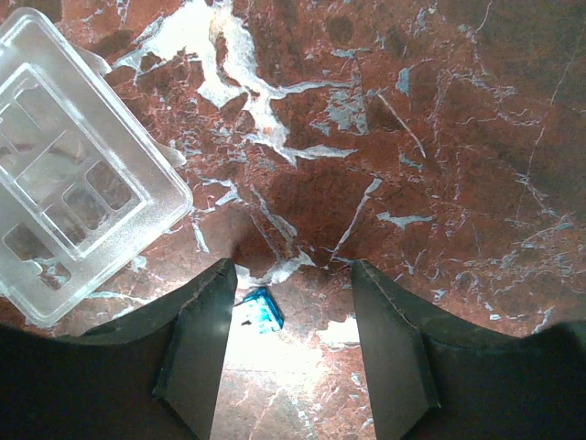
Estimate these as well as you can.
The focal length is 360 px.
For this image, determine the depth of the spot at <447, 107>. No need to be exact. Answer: 14 centimetres
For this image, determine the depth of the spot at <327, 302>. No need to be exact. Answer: 16 centimetres
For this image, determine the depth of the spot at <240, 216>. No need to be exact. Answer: 15 centimetres
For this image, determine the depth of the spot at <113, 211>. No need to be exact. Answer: 13 centimetres
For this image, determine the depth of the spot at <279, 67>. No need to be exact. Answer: 14 centimetres
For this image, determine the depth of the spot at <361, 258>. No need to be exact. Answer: 15 centimetres
